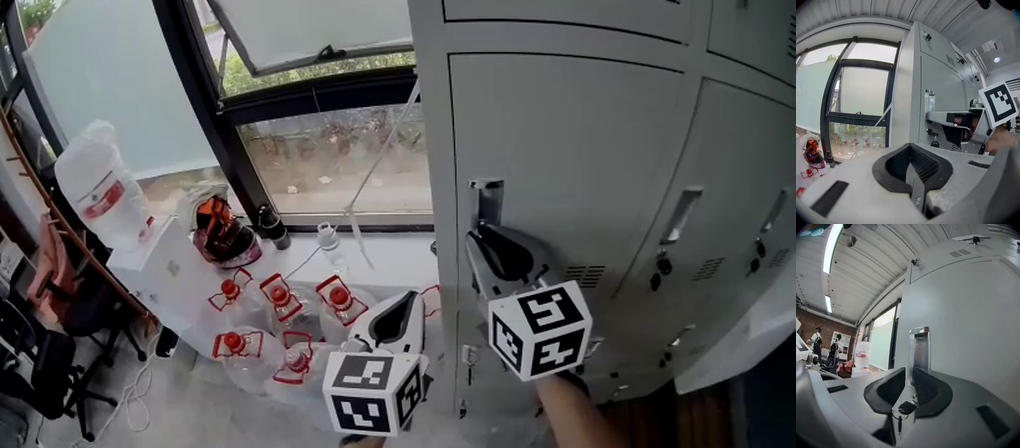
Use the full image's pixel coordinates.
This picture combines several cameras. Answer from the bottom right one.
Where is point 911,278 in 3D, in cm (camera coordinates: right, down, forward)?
(1.2, -21.9, 20.1)

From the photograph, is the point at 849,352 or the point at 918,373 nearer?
the point at 918,373

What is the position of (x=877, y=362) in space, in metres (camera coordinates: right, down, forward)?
(-0.860, 0.729, 1.680)

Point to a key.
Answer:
(906, 407)

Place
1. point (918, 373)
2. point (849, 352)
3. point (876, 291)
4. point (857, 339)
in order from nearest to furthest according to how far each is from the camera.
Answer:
1. point (918, 373)
2. point (857, 339)
3. point (876, 291)
4. point (849, 352)

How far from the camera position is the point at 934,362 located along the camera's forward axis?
0.10 meters

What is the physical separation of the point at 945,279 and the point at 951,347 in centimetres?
14.7

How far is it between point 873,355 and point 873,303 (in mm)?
1698

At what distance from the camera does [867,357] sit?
981mm

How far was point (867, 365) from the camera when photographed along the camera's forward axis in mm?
985

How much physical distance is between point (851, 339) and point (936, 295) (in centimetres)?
446.8

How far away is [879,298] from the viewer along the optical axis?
171.3 centimetres

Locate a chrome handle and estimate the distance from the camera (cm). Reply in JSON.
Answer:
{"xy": [919, 350], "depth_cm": 11.5}

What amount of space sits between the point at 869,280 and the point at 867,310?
1216mm

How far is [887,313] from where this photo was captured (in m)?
2.03

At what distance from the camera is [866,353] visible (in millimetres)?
990

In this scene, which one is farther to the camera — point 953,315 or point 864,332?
point 864,332

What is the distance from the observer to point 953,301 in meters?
0.09

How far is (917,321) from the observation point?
0.13 metres
